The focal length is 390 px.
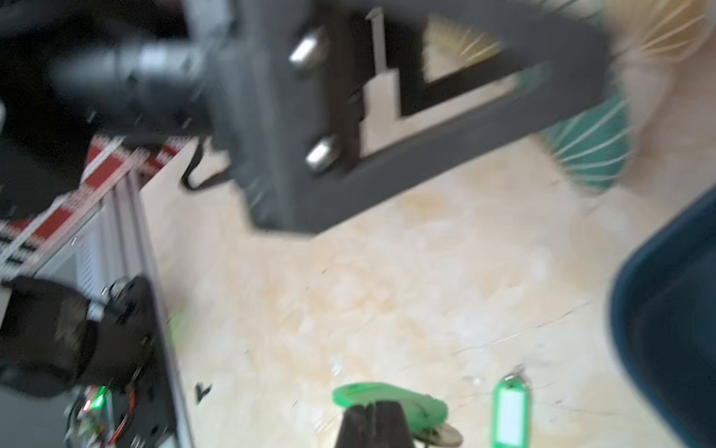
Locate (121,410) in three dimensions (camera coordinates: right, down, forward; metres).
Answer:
(-0.245, 0.180, 0.412)

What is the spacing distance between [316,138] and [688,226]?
0.722 ft

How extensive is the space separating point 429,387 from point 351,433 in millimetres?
223

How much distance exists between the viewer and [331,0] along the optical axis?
8.0 cm

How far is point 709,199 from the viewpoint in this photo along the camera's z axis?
0.198 m

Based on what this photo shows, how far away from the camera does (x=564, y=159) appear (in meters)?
0.234

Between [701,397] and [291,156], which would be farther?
[701,397]

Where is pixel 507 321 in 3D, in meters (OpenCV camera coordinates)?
(0.110, 0.066, 0.281)

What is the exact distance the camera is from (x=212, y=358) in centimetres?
40.0

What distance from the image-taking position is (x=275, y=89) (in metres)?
0.083

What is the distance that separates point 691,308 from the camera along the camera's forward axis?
23.3 centimetres

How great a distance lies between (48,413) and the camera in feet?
1.586

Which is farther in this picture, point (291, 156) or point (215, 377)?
point (215, 377)

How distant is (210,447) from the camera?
1.176ft

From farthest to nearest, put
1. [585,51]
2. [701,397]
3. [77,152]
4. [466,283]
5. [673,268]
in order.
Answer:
[466,283]
[673,268]
[701,397]
[77,152]
[585,51]

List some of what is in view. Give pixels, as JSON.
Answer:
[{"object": "green-tagged silver key", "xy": [390, 398]}]

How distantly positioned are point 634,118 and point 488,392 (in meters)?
0.186

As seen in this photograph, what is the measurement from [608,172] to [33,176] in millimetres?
284
